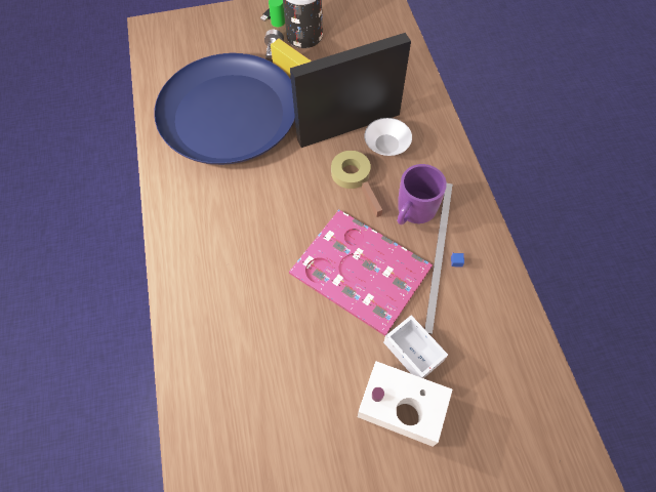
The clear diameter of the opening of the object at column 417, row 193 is 6 cm.
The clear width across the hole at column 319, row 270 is 4 cm.
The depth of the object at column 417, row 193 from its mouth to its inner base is 7 cm.
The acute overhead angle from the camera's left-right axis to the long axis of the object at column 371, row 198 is 68 deg.
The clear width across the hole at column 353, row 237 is 3 cm.
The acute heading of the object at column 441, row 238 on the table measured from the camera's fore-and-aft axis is 14 deg.
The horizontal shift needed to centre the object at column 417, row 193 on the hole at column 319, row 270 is 20 cm.
